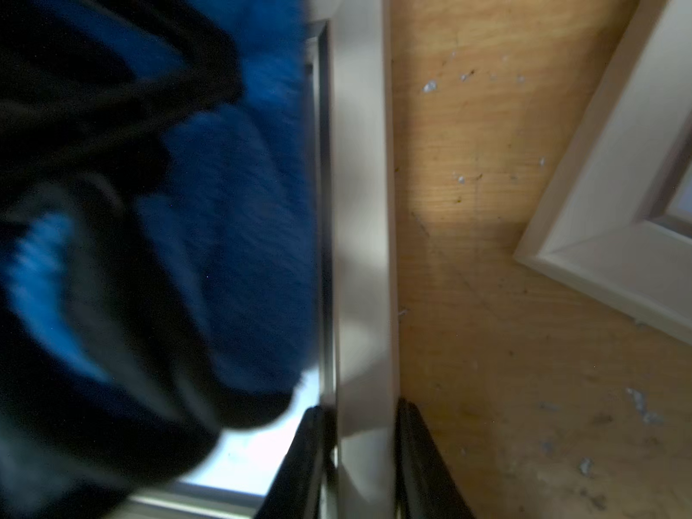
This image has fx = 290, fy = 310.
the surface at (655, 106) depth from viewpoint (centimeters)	6.8
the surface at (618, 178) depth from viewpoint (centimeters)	6.9
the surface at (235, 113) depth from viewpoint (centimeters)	8.5
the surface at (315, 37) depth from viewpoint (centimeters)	9.6
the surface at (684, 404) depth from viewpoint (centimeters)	8.1
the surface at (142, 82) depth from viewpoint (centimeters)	7.0
